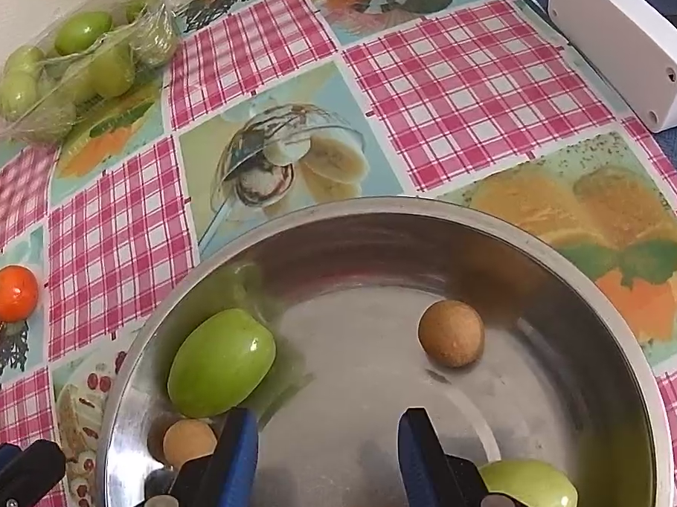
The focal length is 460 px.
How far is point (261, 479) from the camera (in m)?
0.19
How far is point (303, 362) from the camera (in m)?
0.21
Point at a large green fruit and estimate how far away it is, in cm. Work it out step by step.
Location: (228, 352)
Edge pixels: (186, 339), (250, 393)
Size in pixels = sqrt((250 - 186)**2 + (393 - 339)**2) = 84 px
True size ~ 3.6 cm
Distance = focal length * true size / size in pixels = 460 * 3.6 / 84 = 19.7 cm
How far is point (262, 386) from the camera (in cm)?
20.8
